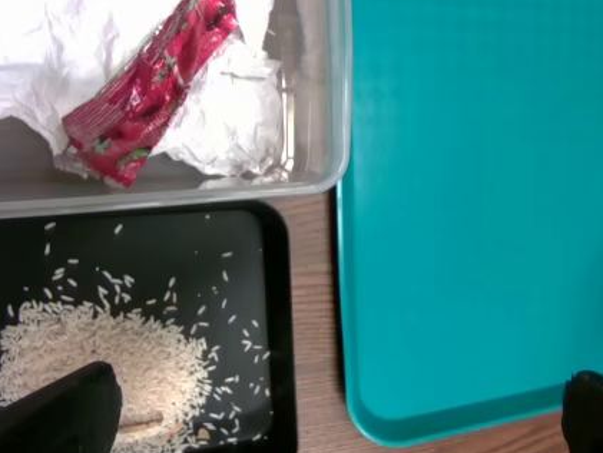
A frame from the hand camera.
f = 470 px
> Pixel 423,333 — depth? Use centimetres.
36.4 centimetres
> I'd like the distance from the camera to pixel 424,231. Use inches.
14.0 inches
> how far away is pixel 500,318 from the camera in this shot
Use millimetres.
380 millimetres
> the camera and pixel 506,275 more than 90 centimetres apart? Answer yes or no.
no
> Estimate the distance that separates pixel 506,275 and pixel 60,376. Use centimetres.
33.4 centimetres
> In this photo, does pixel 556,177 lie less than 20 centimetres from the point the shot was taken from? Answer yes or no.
no
